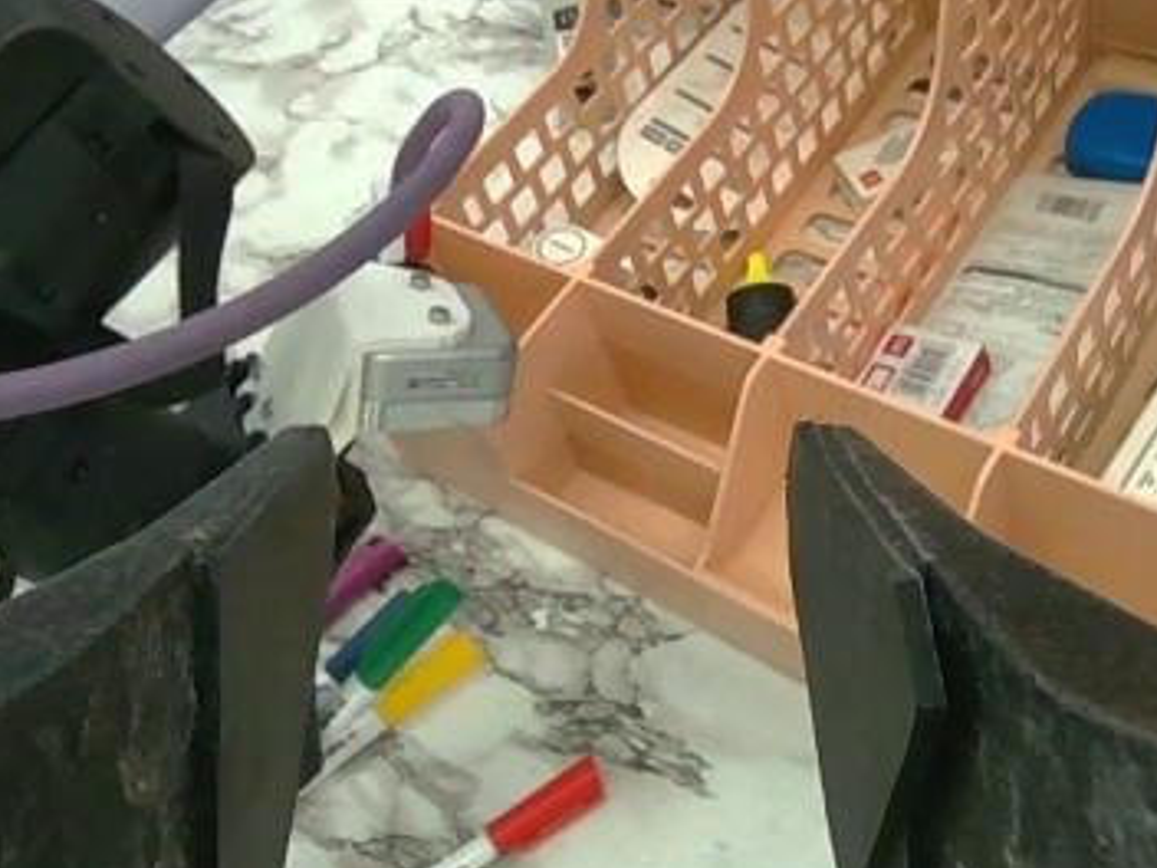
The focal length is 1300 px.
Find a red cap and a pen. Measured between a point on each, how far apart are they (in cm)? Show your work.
Red cap: pixel (566, 794), depth ≈ 41.8 cm
Pen: pixel (451, 662), depth ≈ 46.6 cm
Gap across the image ≈ 5.2 cm
Depth gap = 46.6 − 41.8 = 4.8 cm
Distance = √(gap across the image² + depth gap²) = √(5.2² + 4.8²) = 7.1 cm
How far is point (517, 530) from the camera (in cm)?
50.2
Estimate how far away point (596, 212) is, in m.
0.58
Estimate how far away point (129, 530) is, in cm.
32.5
